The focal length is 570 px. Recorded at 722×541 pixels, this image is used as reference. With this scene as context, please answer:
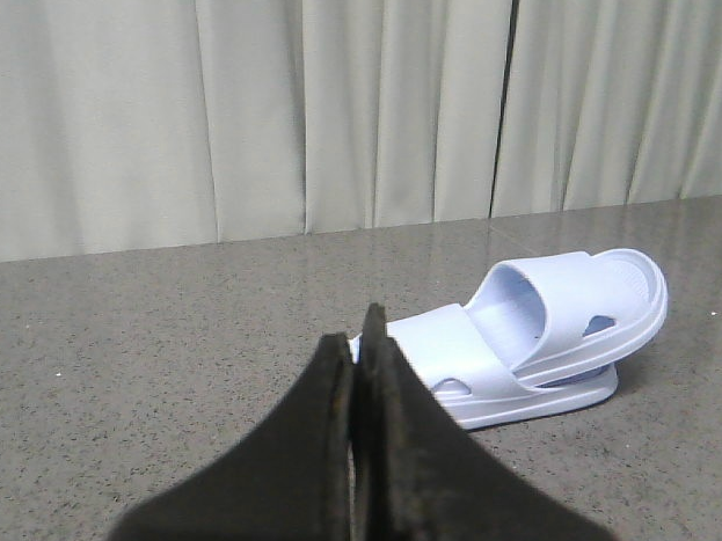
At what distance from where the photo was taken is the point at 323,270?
2.233 feet

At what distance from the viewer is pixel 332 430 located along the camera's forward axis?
8.3 cm

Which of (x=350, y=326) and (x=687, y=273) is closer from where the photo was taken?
(x=350, y=326)

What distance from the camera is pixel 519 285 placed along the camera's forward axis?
477 mm

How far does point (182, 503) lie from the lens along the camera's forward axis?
0.201 feet

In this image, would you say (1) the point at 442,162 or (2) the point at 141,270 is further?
(1) the point at 442,162

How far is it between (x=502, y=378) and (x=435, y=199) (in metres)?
0.476

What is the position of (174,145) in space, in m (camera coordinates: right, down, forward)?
(-0.228, -0.153, 0.693)

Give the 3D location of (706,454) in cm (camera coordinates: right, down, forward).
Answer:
(23.4, 12.5, 39.2)

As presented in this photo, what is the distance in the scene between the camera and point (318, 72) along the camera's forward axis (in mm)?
700

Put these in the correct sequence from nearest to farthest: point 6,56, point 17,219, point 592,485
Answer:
1. point 592,485
2. point 6,56
3. point 17,219

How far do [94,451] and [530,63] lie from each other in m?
0.711

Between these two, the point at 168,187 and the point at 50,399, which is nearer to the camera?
the point at 50,399

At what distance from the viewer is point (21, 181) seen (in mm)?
660

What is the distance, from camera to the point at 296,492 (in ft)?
0.211

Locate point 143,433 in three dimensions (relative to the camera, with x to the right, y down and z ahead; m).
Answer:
(-0.153, 0.115, 0.408)

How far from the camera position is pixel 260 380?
1.539 ft

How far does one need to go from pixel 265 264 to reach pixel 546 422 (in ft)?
1.282

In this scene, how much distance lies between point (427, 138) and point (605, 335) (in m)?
0.465

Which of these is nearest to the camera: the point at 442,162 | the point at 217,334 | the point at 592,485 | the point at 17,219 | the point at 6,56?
the point at 592,485

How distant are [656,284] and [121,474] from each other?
0.409 metres

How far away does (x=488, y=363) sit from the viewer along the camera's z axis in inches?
15.93

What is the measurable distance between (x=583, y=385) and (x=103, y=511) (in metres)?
0.334
